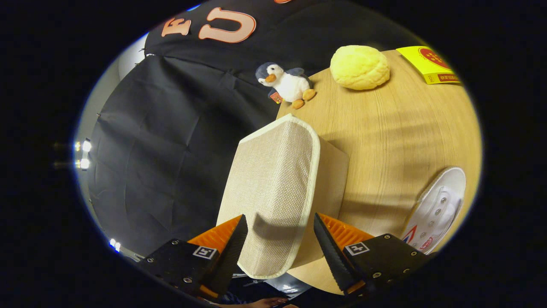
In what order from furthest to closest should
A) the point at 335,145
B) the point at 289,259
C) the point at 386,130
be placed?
the point at 335,145, the point at 386,130, the point at 289,259

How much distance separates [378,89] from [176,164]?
39.04 inches

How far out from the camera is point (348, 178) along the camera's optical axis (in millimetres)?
258

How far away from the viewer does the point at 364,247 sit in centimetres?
6.1

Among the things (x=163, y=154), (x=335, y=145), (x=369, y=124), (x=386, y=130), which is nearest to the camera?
(x=386, y=130)

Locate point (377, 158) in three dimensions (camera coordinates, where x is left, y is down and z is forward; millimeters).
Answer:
(-187, -3, 218)

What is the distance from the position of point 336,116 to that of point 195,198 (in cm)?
88.4

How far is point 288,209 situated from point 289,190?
0.025 m

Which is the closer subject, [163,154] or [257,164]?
[257,164]

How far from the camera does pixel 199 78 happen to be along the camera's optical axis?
0.661 m

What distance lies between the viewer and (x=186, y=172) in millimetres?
716

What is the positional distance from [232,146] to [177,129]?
0.387m

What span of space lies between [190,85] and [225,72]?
0.258 metres

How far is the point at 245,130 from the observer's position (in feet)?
2.963

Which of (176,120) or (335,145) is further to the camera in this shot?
(176,120)

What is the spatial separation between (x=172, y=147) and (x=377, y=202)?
0.956 m

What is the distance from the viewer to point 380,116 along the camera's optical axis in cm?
22.5

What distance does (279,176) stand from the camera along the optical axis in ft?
0.487

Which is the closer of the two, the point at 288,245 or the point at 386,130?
the point at 288,245

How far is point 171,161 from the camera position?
2.192 feet

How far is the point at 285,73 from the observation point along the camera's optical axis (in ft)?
1.233

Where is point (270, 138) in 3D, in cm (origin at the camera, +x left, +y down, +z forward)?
(1.1, -3.2, 19.0)

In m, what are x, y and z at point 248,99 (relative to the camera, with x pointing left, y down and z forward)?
(0.199, -0.453, 0.826)
